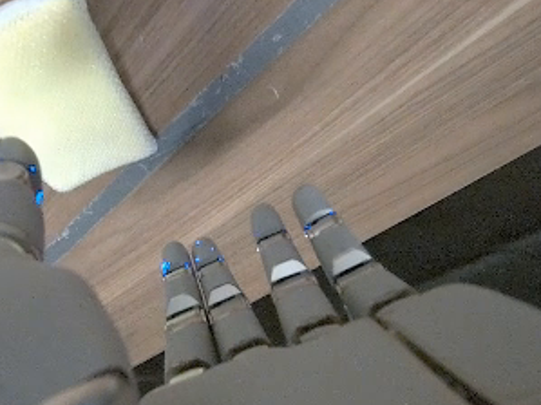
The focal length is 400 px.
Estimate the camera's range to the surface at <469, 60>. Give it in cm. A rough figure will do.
31 cm
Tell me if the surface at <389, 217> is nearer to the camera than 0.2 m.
no
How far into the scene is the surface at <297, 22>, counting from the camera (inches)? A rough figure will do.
9 in
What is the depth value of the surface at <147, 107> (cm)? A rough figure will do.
24 cm
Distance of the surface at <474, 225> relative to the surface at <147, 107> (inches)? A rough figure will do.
12 in
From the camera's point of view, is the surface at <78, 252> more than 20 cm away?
yes
